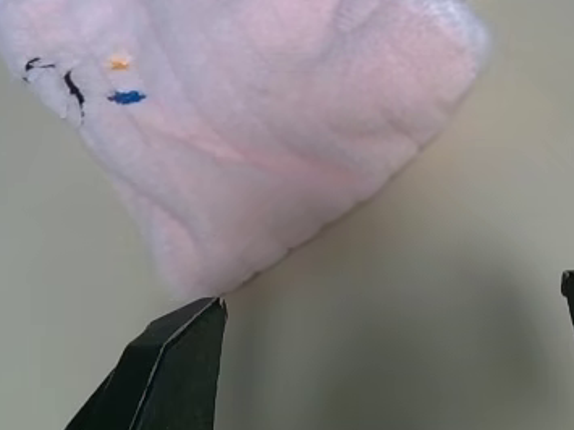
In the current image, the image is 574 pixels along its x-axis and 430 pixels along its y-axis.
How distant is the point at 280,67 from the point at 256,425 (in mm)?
103

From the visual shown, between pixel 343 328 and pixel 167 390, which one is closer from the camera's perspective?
pixel 167 390

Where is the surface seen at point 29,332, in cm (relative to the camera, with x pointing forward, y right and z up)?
(18.4, -7.4, -3.4)

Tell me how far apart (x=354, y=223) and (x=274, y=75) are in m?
0.05

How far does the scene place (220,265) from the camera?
0.607ft

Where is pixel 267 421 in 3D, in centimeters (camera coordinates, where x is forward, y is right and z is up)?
(16.2, -0.5, -5.4)

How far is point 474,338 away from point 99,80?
140 millimetres

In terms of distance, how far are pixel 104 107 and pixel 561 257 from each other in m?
0.15

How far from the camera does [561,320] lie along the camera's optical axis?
166 millimetres

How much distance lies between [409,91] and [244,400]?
0.331 feet

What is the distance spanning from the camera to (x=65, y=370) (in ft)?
0.58

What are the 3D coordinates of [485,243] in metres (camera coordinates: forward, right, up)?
(0.179, 0.057, -0.008)

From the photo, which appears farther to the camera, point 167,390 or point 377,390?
point 377,390

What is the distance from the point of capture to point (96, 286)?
188mm

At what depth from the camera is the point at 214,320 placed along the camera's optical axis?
0.392 feet

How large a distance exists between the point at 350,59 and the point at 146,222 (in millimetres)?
78

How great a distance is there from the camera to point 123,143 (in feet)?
0.67

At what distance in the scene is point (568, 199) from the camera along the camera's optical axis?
0.18 meters

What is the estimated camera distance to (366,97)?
189mm

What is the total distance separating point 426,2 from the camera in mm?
191
